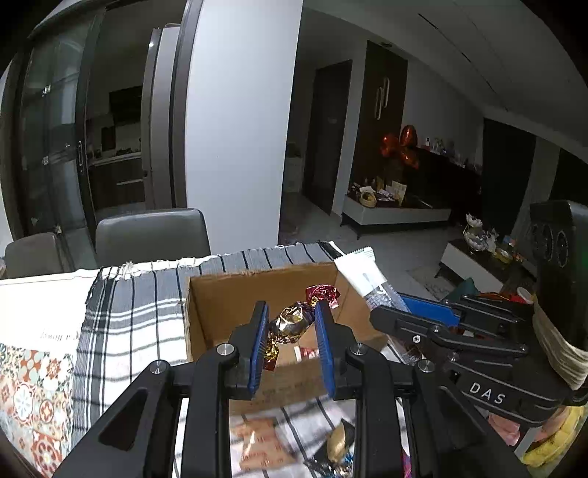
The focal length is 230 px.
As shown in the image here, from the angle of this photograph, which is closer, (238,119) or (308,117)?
(238,119)

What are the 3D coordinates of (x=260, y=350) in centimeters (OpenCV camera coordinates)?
(-1.3, 4.1, 8.5)

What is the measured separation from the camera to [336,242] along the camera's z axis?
90.28 inches

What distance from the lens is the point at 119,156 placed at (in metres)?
2.25

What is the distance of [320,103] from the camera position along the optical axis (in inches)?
108.42

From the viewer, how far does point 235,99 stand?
39.68 inches

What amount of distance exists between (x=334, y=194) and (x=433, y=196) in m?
1.54

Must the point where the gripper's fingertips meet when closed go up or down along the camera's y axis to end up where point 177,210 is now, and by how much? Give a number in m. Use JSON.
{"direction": "up", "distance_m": 0.151}

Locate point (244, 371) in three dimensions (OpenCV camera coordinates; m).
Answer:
(-0.017, 0.043, 0.072)

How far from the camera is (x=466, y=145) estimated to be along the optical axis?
111.06 inches

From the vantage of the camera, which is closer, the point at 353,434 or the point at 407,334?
the point at 407,334

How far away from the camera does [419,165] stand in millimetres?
2479

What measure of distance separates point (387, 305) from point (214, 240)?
4.606ft

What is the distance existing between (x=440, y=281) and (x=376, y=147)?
5.343 ft

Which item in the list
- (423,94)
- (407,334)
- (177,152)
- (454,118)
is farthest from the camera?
(454,118)

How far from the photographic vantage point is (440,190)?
2808 millimetres

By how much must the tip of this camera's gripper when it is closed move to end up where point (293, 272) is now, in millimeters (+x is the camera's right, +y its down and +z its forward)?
(4, -3, 195)

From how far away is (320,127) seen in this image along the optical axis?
2.85 meters

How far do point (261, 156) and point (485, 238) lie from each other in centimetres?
217.5

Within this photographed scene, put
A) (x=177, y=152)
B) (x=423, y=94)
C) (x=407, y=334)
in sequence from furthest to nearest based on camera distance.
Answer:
(x=423, y=94) > (x=177, y=152) > (x=407, y=334)

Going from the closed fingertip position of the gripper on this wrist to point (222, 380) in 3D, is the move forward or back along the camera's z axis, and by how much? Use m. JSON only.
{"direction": "back", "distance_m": 0.065}

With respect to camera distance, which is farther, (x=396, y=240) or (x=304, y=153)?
(x=304, y=153)

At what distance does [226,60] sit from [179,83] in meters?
0.28

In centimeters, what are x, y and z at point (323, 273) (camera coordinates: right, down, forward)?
(5.0, 3.6, 34.8)

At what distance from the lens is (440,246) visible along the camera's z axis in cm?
252.0

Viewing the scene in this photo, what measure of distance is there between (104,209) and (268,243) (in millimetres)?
2728

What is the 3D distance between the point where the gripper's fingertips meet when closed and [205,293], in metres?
0.20
